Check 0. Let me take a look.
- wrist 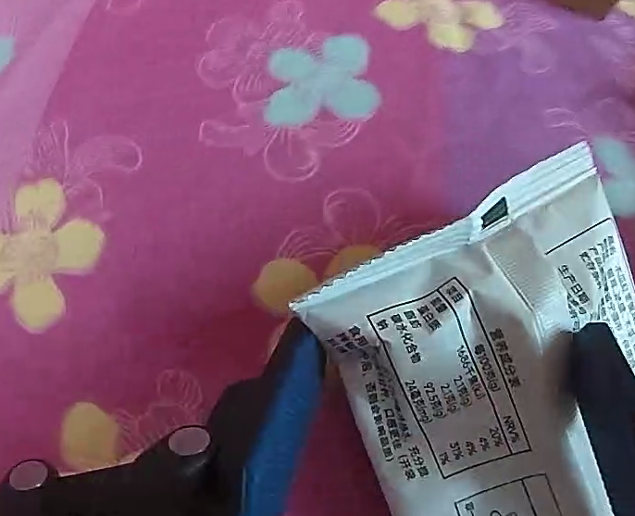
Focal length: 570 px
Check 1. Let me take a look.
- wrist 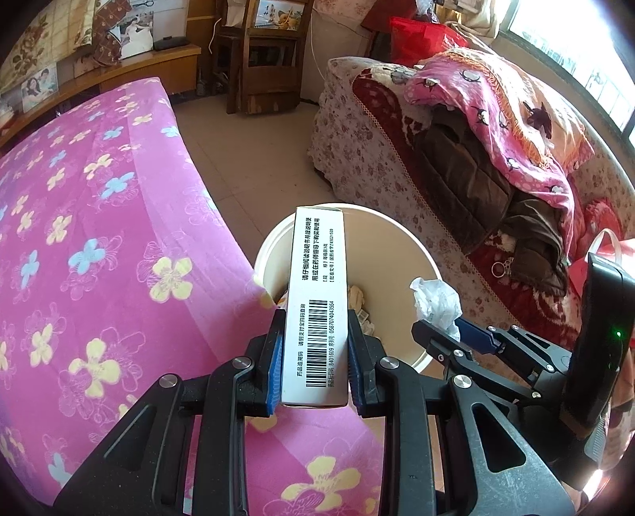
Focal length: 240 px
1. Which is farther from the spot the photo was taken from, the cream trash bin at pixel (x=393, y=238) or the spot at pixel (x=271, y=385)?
the cream trash bin at pixel (x=393, y=238)
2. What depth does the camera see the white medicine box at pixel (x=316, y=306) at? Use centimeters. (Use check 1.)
10.5 cm
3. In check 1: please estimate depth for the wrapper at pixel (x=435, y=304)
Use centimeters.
16.8 cm
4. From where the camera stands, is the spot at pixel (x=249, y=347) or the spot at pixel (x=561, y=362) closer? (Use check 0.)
the spot at pixel (x=561, y=362)
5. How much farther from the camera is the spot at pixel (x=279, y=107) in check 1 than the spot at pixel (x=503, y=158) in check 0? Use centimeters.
99.6 cm
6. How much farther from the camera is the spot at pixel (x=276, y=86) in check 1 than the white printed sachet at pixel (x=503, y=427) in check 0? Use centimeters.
93.5 cm
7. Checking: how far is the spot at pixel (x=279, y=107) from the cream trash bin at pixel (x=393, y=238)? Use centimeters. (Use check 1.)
117.7 cm
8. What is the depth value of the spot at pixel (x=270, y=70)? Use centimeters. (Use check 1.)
95.0 cm
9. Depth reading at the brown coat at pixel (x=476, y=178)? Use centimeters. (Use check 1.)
41.3 cm
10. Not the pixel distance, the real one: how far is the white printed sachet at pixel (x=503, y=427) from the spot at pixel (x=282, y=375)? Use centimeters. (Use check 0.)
4.8 cm
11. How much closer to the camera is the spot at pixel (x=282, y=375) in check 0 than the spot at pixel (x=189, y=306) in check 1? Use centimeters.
4.8 cm
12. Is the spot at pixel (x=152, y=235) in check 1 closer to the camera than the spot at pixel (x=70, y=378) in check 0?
no
